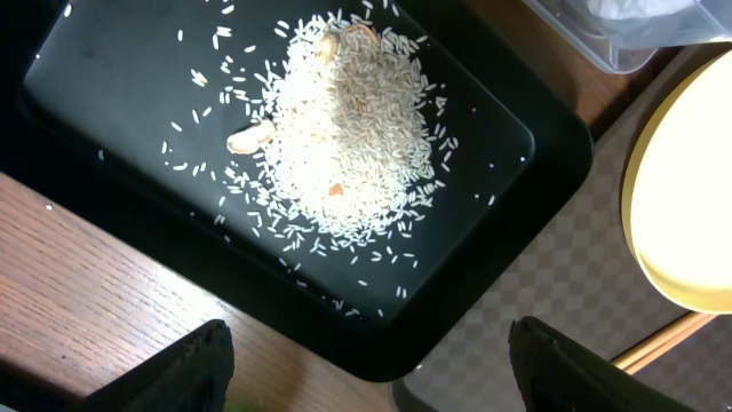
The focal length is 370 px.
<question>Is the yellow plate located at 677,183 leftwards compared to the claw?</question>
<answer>No</answer>
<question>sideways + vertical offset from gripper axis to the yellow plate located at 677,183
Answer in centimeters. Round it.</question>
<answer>Right: 21 centimeters and down: 2 centimeters</answer>
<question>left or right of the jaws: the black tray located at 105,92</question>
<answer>Left</answer>
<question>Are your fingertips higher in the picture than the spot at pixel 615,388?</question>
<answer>Yes</answer>
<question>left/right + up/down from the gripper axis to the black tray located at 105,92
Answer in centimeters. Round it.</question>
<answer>Left: 14 centimeters and up: 4 centimeters</answer>
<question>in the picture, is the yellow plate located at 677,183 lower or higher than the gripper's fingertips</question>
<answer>Higher</answer>
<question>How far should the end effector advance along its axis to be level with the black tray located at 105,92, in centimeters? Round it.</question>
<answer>13 centimeters</answer>
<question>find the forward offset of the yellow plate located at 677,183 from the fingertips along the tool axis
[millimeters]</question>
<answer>156 millimeters</answer>
